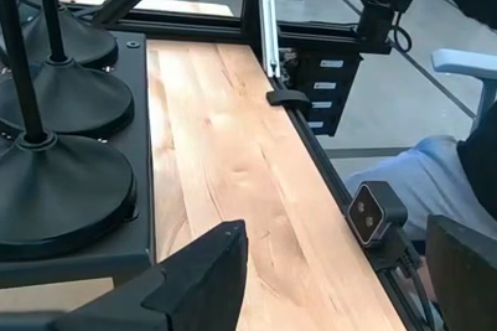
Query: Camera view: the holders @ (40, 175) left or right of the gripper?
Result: left
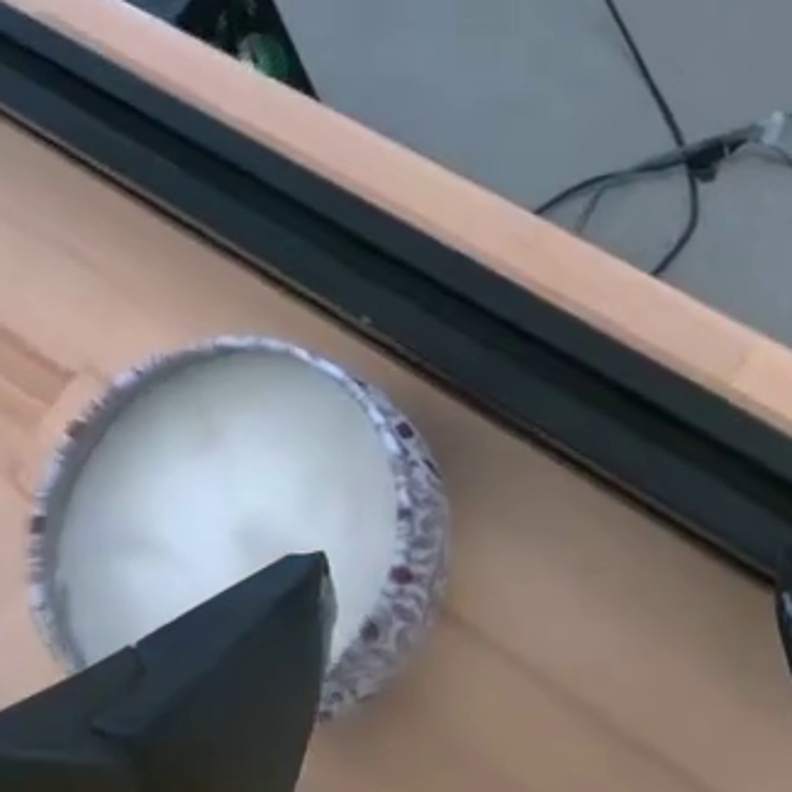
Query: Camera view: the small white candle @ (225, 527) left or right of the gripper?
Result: left
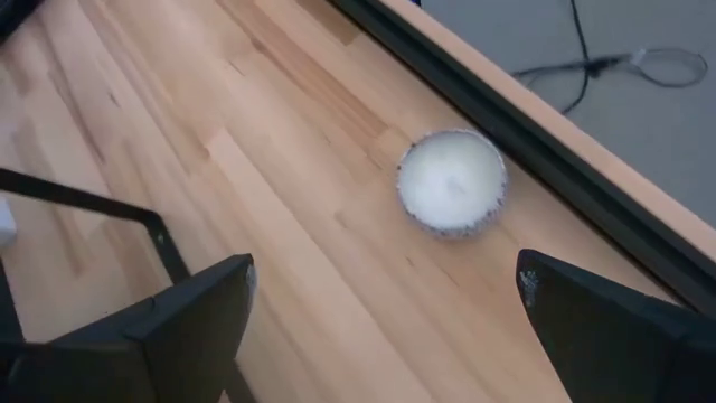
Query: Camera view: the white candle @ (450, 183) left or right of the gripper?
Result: right
